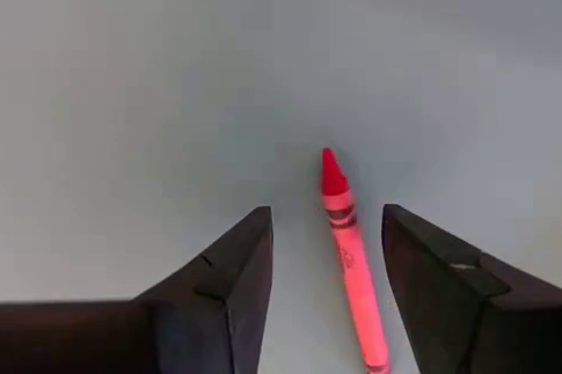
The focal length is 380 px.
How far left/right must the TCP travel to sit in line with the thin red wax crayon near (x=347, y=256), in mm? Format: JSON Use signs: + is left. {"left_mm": -6}
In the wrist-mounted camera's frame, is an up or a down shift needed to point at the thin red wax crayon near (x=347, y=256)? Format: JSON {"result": "down"}
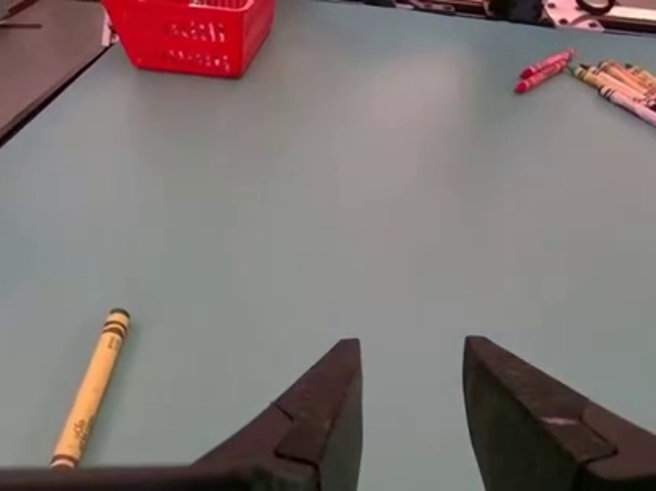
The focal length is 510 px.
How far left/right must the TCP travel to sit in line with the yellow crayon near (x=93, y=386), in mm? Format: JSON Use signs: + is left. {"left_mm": 113}
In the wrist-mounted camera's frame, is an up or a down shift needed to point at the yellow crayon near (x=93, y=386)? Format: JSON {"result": "down"}
